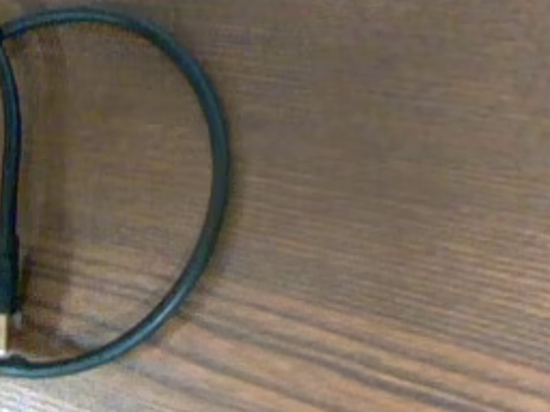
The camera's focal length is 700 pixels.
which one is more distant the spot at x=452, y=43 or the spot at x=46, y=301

the spot at x=46, y=301

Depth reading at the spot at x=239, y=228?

The spot at x=239, y=228 sits about 223mm away.

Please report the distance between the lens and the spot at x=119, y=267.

I'd say 237mm.

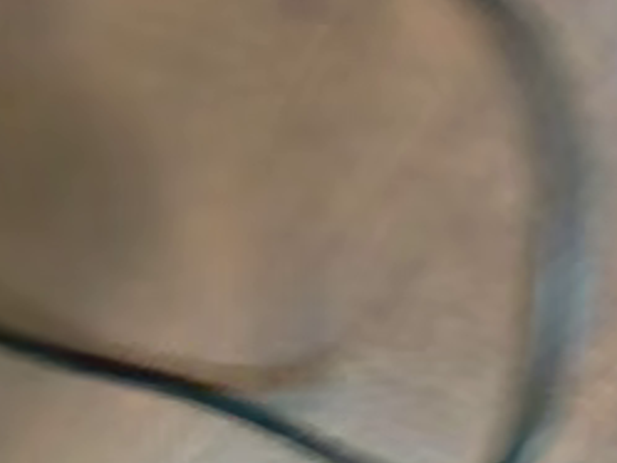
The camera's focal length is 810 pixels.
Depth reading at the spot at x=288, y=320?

The spot at x=288, y=320 sits about 198mm away.

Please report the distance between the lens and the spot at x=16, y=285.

I'd say 203mm.

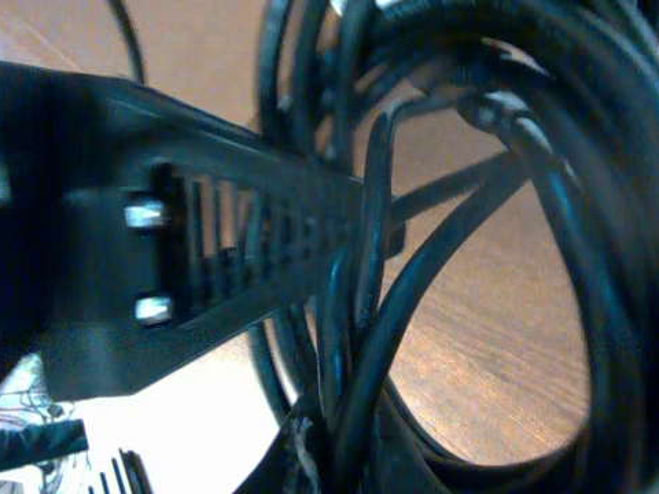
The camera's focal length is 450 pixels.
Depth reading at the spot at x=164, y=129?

The spot at x=164, y=129 sits about 87mm away.

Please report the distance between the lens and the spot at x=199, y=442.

I'd say 488mm.

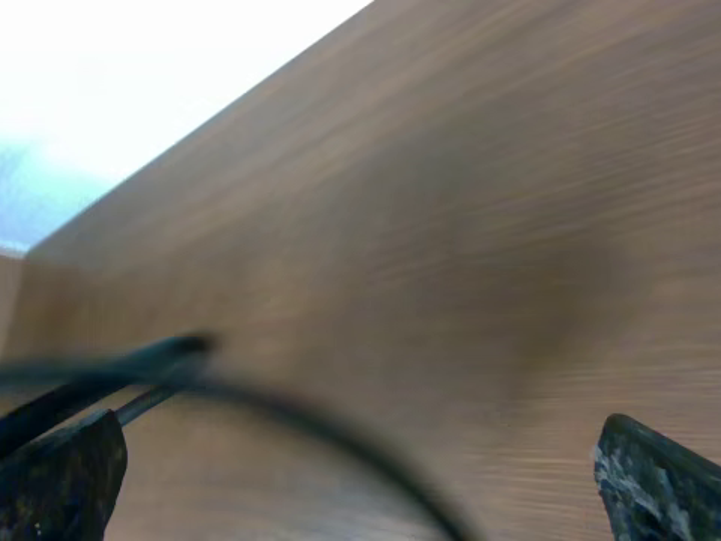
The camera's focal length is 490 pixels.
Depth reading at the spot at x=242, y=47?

The spot at x=242, y=47 sits about 456mm away.

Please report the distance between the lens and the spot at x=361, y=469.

I'd say 292mm.

